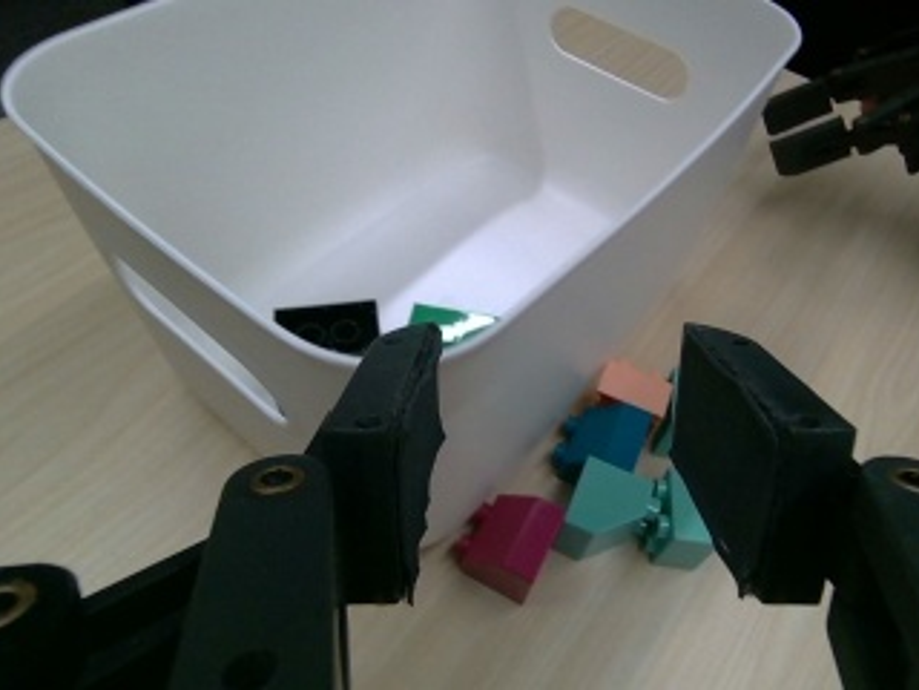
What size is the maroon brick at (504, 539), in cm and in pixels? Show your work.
Real size ≈ 4.1 cm
Edge pixels: (482, 585), (527, 495)
Size in the image = √((527 - 482)² + (585 - 495)²) = 101 px
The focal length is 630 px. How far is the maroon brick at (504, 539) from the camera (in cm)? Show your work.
Distance from the camera = focal length × real size / size in the image = 630 × 4.1 / 101 = 25.6 cm
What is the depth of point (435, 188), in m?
0.383
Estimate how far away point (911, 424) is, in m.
0.324
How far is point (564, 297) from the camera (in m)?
0.172
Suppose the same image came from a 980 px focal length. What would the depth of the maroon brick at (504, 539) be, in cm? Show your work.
Distance from the camera = focal length × real size / size in the image = 980 × 4.1 / 101 = 39.8 cm
